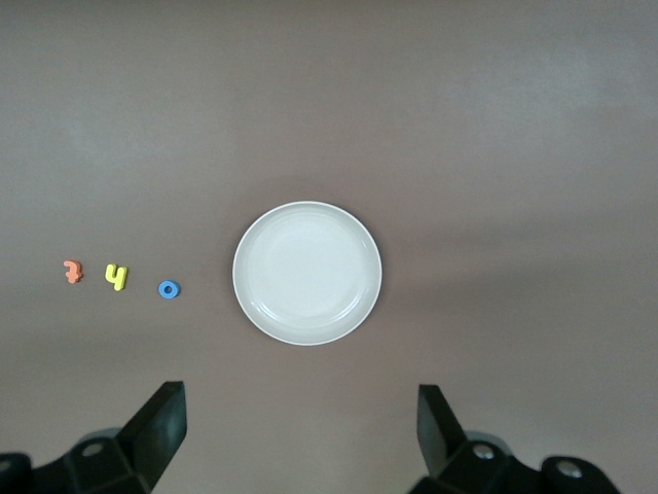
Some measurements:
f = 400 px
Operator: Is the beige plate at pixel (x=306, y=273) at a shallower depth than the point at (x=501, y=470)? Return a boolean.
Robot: false
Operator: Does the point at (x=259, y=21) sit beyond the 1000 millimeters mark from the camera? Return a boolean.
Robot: false
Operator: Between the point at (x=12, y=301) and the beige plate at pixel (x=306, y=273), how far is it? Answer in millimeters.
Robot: 405 millimeters
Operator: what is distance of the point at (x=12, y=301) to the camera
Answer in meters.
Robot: 0.541 meters
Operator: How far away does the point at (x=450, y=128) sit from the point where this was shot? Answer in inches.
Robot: 20.8 inches
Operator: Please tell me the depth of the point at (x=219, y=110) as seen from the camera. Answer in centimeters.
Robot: 51.0 centimeters
